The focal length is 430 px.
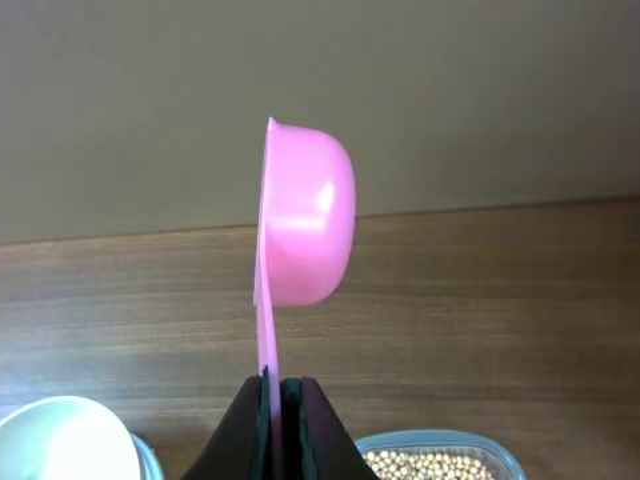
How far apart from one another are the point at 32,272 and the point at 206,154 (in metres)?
0.322

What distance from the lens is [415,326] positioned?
514mm

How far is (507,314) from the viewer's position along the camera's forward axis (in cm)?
52.0

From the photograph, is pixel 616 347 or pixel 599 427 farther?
pixel 616 347

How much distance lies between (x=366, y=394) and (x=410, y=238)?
0.697 feet

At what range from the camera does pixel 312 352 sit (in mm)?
499

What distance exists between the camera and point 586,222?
58.8 cm

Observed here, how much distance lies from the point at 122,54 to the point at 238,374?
0.349m

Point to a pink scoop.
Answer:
(307, 212)

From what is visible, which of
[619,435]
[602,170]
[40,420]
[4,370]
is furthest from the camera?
[602,170]

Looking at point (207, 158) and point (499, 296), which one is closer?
point (207, 158)

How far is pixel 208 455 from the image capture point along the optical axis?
0.060 m

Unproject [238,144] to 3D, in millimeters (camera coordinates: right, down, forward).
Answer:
(-91, -105, 470)

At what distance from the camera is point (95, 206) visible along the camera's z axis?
1.772 ft

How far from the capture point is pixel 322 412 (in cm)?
7.5

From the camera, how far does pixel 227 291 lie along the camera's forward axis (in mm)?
545

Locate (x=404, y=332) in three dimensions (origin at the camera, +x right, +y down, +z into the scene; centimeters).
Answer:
(9.7, 10.7, 51.0)

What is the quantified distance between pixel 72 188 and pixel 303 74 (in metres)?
0.323
